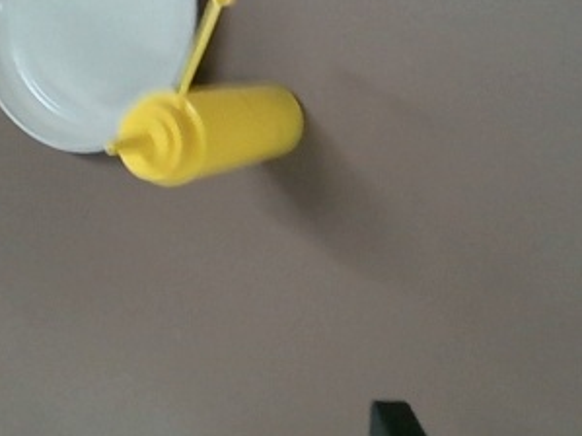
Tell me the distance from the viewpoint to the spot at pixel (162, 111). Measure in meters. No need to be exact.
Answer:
0.35 meters
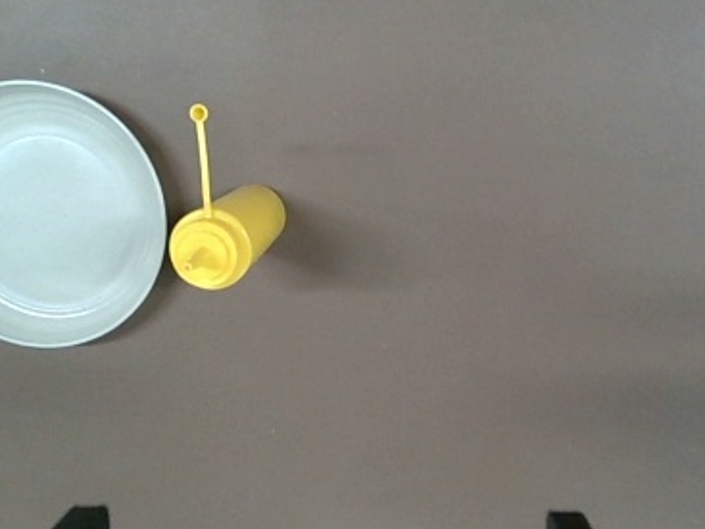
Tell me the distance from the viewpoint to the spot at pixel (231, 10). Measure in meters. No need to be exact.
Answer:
0.53 meters
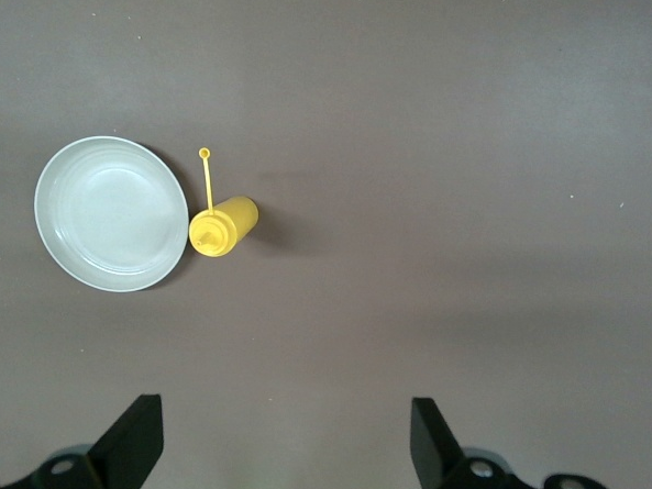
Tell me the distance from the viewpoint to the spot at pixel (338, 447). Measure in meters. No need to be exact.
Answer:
0.62 meters
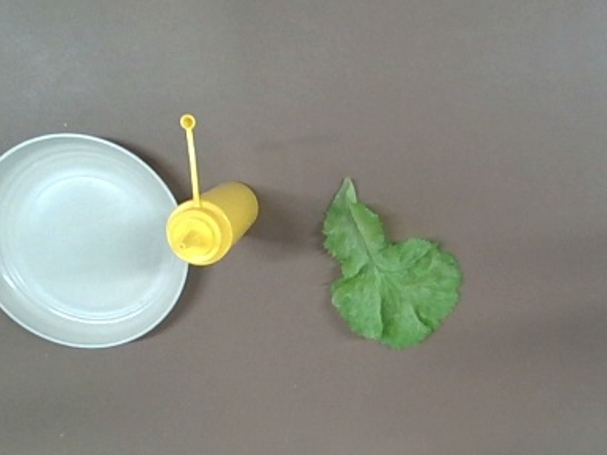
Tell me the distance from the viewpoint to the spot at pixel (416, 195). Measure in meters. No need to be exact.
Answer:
0.57 meters
